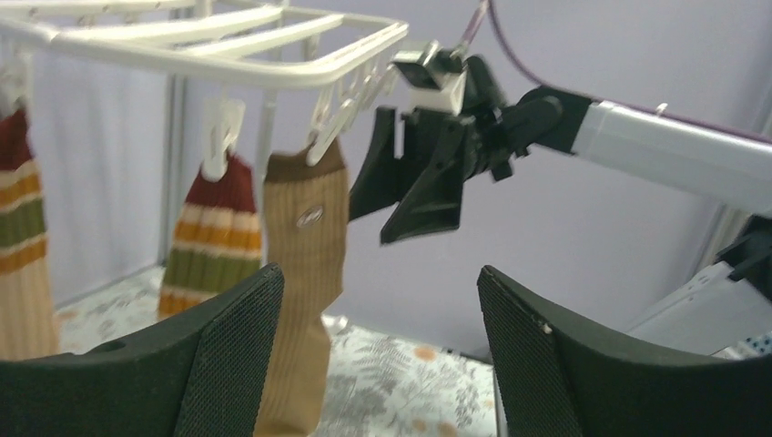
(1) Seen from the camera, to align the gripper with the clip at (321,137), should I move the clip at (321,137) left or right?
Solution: Right
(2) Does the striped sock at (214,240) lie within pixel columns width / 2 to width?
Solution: No
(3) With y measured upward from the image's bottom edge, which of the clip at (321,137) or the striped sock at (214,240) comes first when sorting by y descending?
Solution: The clip
